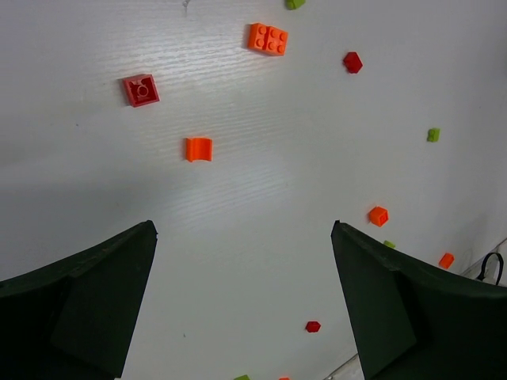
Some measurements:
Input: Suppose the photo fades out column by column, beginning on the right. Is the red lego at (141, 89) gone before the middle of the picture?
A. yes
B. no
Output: B.
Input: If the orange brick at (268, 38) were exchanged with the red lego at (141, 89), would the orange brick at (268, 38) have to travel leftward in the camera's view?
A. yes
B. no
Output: A.
